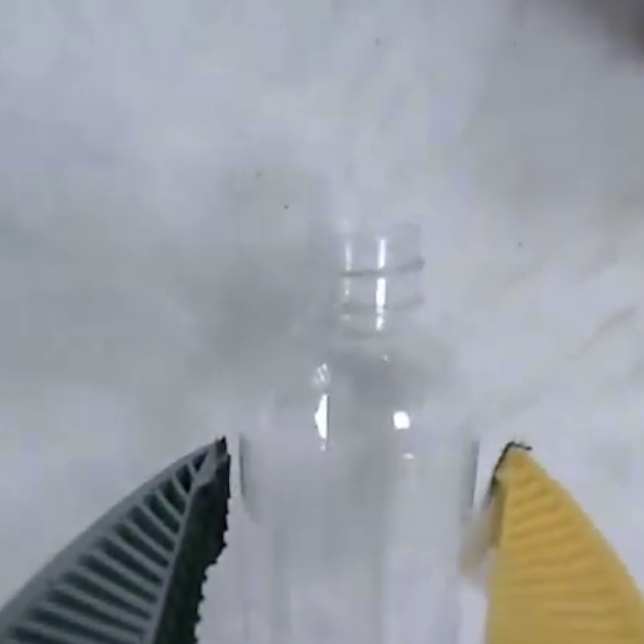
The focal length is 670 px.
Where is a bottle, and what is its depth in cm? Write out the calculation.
Position in the image: (358, 487)
Endpoints: (243, 472), (466, 472)
Size in the image = 466 - 243 = 223 px
Actual size ~ 4.6 cm
Distance = focal length * actual size / size in the image = 670 * 4.6 / 223 = 13.8 cm
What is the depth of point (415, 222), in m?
0.134
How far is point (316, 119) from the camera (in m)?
0.129
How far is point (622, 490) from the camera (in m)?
0.150
